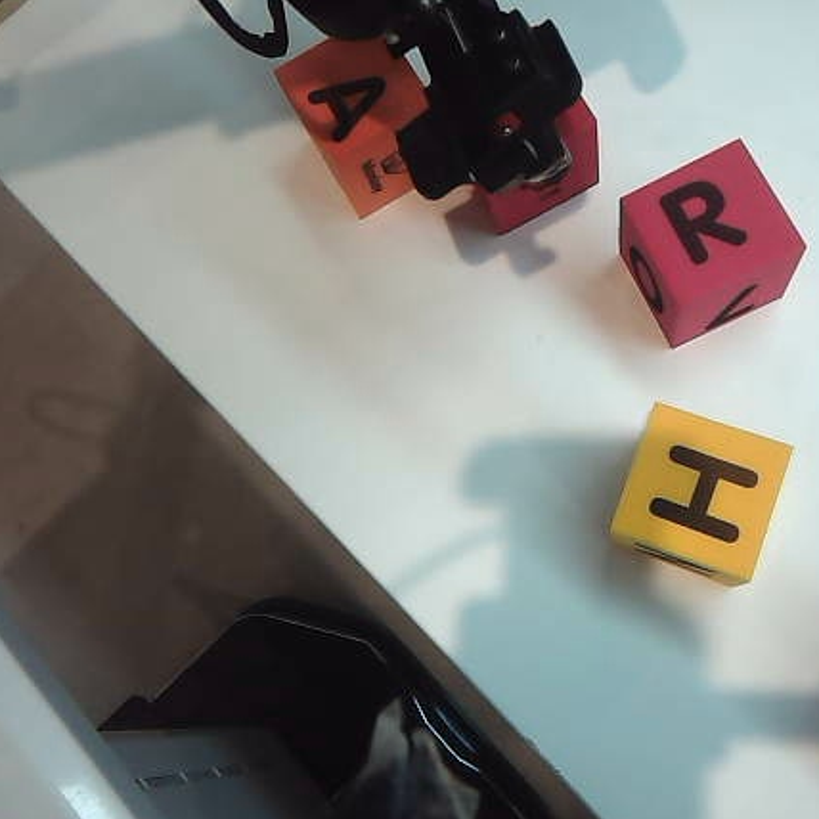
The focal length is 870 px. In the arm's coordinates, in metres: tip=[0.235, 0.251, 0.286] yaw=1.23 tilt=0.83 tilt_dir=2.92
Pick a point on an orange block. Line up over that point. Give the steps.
Orange block: pixel (353, 96)
Where the gripper would land: (556, 695)
Error right in the picture ≈ -0.082 m
Error up in the picture ≈ 0.240 m
Picture right, in the arm's axes = (cos(yaw), sin(yaw)) = (cos(1.23), sin(1.23)) = (0.334, 0.942)
Picture up, in the arm's axes = (-sin(yaw), cos(yaw)) = (-0.942, 0.334)
Move = error right * picture right + error up * picture up = -0.082 * (0.334, 0.942) + 0.240 * (-0.942, 0.334) = (-0.253, 0.003) m
New position = tip + move = (0.235, 0.251) + (-0.253, 0.003) = (-0.018, 0.254) m
Distance to move = sqrt((-0.253)^2 + 0.003^2) = 0.253 m
Already lined up (within 0.02 m)? 0.253 >= 0.02, so no
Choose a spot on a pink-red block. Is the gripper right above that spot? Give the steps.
Pink-red block: pixel (509, 207)
Where the gripper would land: (556, 695)
Error right in the picture ≈ -0.017 m
Error up in the picture ≈ 0.199 m
Picture right, in the arm's axes = (cos(yaw), sin(yaw)) = (cos(1.23), sin(1.23)) = (0.334, 0.942)
Picture up, in the arm's axes = (-sin(yaw), cos(yaw)) = (-0.942, 0.334)
Move = error right * picture right + error up * picture up = -0.017 * (0.334, 0.942) + 0.199 * (-0.942, 0.334) = (-0.193, 0.050) m
New position = tip + move = (0.235, 0.251) + (-0.193, 0.050) = (0.042, 0.301) m
Distance to move = sqrt((-0.193)^2 + 0.050^2) = 0.199 m
Lined up (within 0.02 m)? 0.199 >= 0.02, so no
